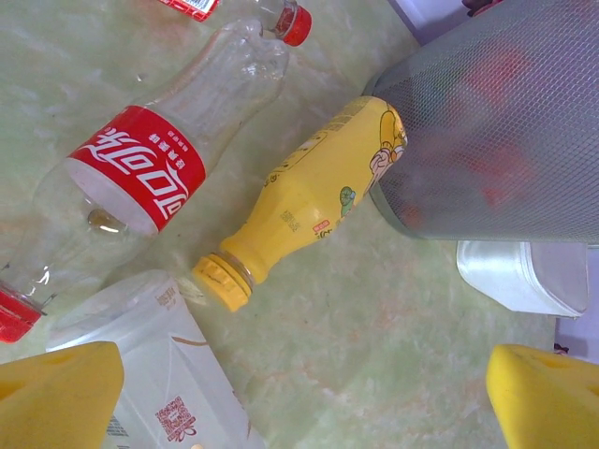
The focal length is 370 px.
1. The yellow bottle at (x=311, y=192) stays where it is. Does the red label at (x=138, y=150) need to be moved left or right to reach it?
Right.
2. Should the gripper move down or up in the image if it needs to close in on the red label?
Up.
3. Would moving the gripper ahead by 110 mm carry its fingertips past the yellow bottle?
No.
